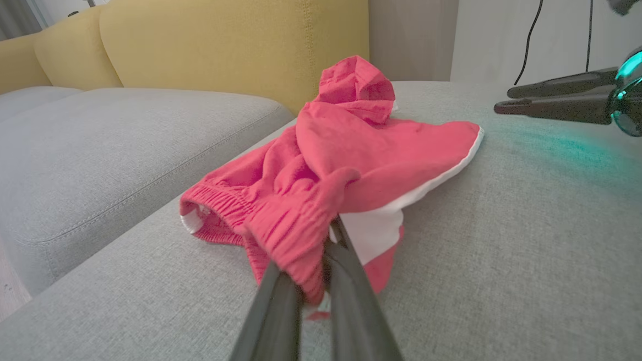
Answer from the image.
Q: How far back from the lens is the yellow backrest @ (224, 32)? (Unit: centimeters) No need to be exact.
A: 71 cm
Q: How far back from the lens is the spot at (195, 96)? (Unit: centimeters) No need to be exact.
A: 68 cm
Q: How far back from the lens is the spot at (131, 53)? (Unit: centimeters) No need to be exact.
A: 106 cm
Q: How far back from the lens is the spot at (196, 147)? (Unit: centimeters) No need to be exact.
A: 47 cm
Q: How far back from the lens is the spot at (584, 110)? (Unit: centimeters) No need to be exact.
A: 19 cm
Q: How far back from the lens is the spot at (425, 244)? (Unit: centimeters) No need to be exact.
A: 17 cm
